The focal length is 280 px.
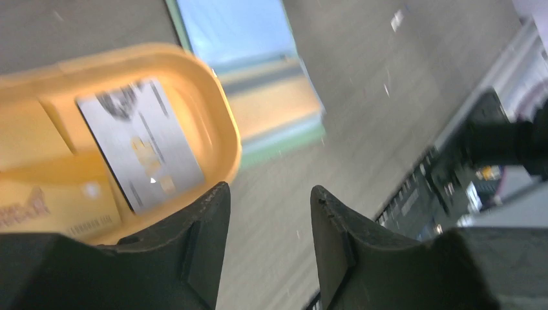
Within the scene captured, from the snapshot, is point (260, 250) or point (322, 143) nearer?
point (260, 250)

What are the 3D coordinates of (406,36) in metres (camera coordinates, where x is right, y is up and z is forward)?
(0.164, 0.149, 0.342)

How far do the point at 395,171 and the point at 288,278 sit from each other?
17.4 cm

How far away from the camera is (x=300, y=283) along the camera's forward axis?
0.261m

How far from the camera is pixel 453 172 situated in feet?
1.183

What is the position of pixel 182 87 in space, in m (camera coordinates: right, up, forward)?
(-0.069, 0.052, 0.209)

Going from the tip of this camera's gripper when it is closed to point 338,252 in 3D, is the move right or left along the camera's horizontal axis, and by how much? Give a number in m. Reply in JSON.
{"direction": "right", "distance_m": 0.022}

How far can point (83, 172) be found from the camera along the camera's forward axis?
0.581 feet

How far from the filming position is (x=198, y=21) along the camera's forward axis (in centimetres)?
21.8

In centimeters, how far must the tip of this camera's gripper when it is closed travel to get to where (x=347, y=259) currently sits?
7.9

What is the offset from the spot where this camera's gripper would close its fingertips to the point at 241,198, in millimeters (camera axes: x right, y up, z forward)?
(-25, -18, 88)

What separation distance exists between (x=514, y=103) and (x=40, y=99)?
61.2 cm

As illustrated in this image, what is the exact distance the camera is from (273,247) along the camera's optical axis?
0.817 ft

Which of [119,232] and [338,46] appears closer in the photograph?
[119,232]

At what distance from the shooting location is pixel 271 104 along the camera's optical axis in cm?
22.9

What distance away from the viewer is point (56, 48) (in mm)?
182

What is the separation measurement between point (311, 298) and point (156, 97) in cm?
22.5

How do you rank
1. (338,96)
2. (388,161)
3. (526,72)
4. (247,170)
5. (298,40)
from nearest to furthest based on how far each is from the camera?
(247,170)
(298,40)
(338,96)
(388,161)
(526,72)

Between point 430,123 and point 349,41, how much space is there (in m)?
0.156

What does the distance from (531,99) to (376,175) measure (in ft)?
1.286

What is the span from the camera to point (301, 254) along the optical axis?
0.861ft

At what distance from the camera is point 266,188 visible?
0.248 meters

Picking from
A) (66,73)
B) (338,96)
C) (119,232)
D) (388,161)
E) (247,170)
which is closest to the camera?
(66,73)

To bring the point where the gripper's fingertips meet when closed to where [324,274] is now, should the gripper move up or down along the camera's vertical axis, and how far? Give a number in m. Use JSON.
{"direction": "down", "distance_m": 0.027}

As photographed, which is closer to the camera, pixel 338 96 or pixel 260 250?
pixel 260 250

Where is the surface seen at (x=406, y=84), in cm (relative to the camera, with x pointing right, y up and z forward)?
(16.2, 8.9, 33.9)

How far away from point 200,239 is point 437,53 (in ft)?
1.329
